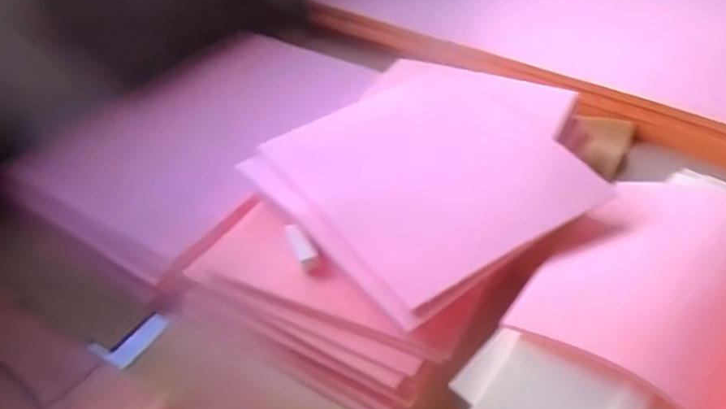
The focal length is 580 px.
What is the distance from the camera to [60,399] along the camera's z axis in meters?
1.77

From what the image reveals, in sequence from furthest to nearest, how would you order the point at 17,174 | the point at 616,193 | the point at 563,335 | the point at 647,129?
the point at 647,129 > the point at 17,174 > the point at 616,193 > the point at 563,335

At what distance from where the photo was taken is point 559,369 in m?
1.36

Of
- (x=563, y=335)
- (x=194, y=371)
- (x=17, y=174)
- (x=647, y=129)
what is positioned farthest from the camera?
(x=647, y=129)

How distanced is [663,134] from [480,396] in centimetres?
160.5

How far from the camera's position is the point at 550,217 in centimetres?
187.3

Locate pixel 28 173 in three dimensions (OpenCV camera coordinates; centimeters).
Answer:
(-116.1, -9.8, 218.1)

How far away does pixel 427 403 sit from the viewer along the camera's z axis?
4.973 feet

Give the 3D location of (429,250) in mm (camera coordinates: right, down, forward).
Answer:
(222, 151, 1859)

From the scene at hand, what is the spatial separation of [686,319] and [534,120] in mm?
1001

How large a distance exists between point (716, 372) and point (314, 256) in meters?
1.18

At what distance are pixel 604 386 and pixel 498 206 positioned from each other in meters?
0.76

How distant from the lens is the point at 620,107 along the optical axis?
2521mm

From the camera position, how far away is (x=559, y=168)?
203.0 cm

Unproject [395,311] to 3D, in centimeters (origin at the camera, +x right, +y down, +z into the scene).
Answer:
(10.4, 32.9, 174.8)

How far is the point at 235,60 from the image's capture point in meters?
2.73

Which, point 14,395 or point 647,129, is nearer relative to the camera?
point 14,395

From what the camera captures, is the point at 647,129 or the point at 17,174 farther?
the point at 647,129

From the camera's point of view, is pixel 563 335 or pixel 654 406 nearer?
pixel 654 406

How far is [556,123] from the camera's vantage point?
220.4cm

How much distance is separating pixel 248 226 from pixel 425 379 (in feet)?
2.57

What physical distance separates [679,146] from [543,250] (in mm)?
1141

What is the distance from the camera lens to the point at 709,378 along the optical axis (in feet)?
4.69
